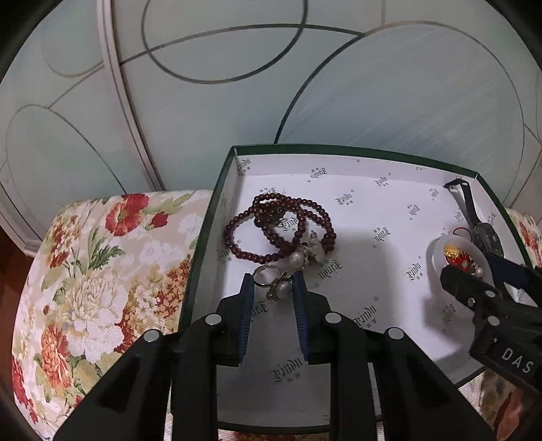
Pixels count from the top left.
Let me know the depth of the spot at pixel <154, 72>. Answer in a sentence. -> It's roughly 130 millimetres from the lens.
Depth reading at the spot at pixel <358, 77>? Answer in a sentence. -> It's about 139 millimetres away.
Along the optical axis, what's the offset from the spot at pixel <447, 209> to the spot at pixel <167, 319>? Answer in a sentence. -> That's about -56 millimetres.
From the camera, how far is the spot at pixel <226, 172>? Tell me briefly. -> About 162 millimetres.
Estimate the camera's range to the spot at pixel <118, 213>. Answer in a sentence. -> I'd say 182 millimetres.
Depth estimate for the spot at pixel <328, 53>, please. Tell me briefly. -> Looks like 125 millimetres.
